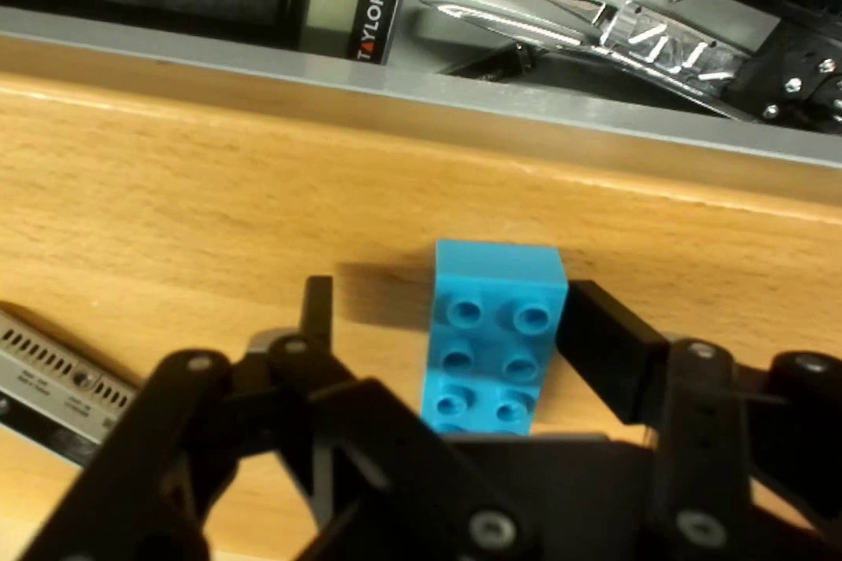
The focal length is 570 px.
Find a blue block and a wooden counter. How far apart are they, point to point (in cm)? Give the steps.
Blue block: pixel (493, 335), depth ≈ 15.3 cm
Wooden counter: pixel (159, 218), depth ≈ 17.0 cm
Gap in the image plane ≈ 10.1 cm
Depth gap = 17.0 - 15.3 = 1.7 cm
Distance = sqrt(gap in the image plane^2 + depth gap^2) = sqrt(10.1^2 + 1.7^2) = 10.2 cm
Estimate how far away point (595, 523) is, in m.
0.08
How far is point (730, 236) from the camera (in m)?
0.15
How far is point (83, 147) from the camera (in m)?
0.16
